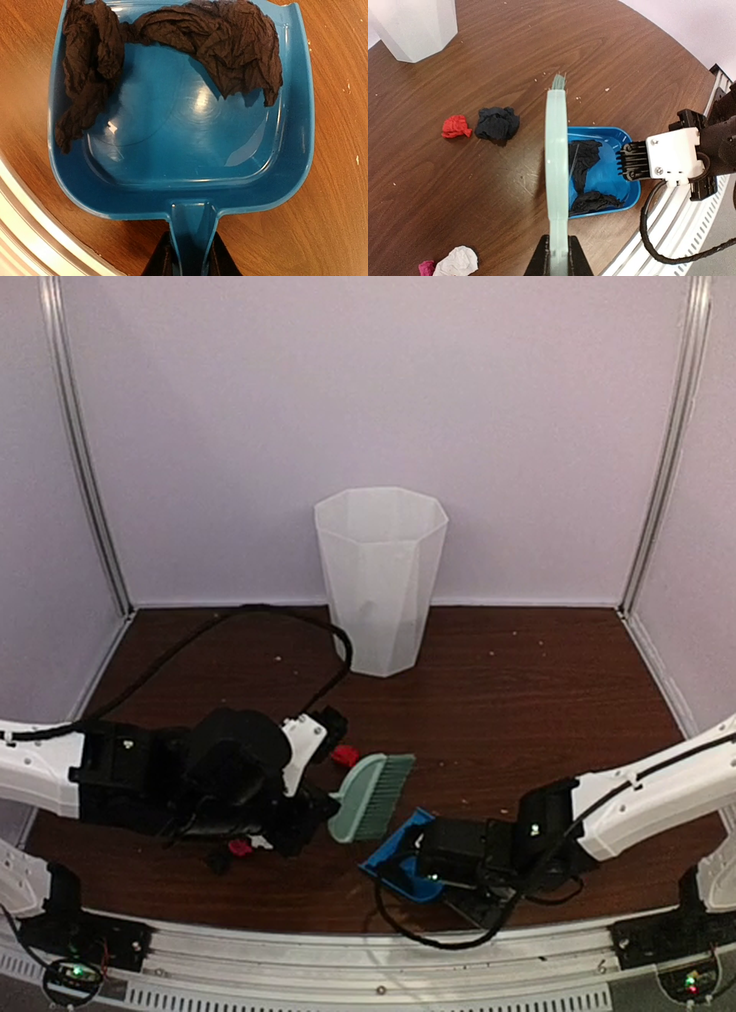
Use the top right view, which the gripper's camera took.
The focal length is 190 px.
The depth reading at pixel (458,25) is 351 millimetres.
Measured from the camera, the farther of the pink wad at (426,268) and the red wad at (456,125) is the red wad.
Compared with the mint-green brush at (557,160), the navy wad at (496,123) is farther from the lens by 163 millimetres.
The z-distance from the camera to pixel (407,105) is 264 millimetres.
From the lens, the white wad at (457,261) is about 183 millimetres away.
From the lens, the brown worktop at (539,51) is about 338 millimetres away.
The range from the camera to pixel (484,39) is 337 millimetres.
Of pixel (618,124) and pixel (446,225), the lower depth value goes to pixel (446,225).
